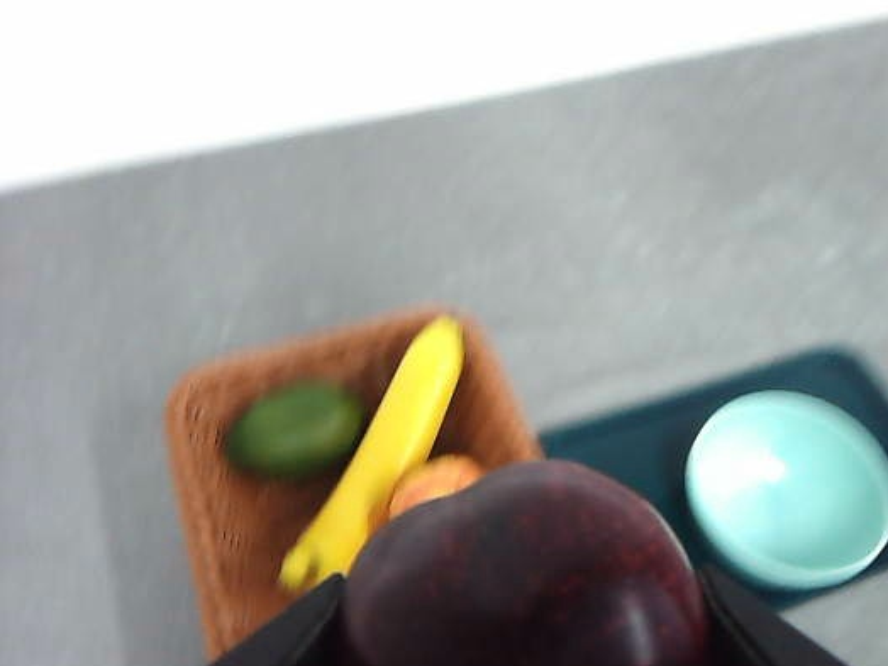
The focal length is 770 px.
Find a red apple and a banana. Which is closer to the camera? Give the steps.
Red apple: pixel (522, 636), depth ≈ 9.7 cm
Banana: pixel (405, 424), depth ≈ 45.3 cm
Comparison: 9.7 < 45.3
Closer: red apple
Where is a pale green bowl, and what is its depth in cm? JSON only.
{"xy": [793, 499], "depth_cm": 51.2}
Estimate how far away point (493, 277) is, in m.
0.60
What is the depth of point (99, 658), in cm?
43.9
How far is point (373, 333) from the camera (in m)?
0.49
